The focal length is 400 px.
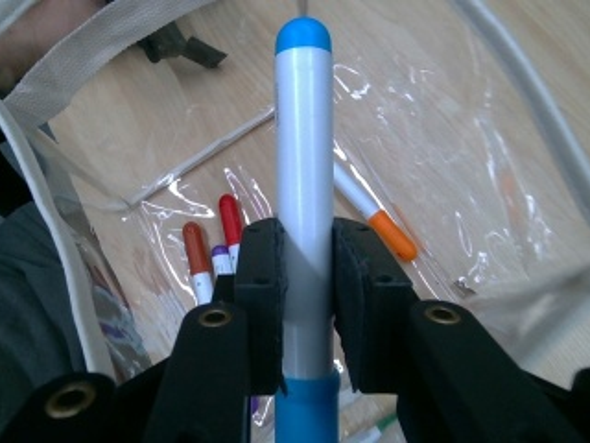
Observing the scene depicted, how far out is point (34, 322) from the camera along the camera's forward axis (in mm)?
333

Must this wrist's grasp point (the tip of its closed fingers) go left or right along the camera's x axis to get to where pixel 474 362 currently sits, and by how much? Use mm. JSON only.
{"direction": "right", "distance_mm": 24}

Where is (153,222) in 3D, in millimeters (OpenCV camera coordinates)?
(-128, 1, 357)

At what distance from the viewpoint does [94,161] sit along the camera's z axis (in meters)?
0.38

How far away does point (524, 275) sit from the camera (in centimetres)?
32.7

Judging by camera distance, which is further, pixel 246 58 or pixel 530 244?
pixel 246 58

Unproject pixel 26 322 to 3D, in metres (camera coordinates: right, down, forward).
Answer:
(-0.232, 0.087, 0.331)

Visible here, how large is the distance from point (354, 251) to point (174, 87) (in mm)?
358

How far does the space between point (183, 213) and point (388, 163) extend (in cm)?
18.8

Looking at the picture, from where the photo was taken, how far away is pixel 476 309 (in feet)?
1.04

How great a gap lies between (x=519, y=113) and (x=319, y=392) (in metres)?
0.35

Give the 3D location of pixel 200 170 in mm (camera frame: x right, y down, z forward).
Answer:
(-88, -47, 367)

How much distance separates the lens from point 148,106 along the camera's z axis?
0.39 m

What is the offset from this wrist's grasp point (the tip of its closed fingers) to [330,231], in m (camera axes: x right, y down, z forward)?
(0.008, -0.004, 0.003)

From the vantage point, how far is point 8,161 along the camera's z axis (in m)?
0.49

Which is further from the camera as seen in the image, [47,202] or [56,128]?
[56,128]

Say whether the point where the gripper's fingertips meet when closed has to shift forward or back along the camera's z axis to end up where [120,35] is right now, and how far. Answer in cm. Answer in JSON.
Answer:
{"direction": "forward", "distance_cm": 12.1}

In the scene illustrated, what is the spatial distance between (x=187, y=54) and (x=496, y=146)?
0.948 feet

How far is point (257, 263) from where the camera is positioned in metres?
0.09

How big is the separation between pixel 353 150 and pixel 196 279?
7.00 inches

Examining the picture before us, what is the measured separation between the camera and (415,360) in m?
0.07

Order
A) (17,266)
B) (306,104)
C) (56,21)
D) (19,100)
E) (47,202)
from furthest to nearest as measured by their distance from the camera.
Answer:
1. (17,266)
2. (56,21)
3. (19,100)
4. (47,202)
5. (306,104)

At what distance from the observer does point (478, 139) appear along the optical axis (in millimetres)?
360

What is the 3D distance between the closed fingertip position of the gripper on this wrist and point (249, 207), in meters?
0.25

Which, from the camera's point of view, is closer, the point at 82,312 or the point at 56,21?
the point at 82,312

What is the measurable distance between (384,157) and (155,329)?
0.25m

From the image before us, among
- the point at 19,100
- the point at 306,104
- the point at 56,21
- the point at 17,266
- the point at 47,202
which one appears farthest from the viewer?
the point at 17,266
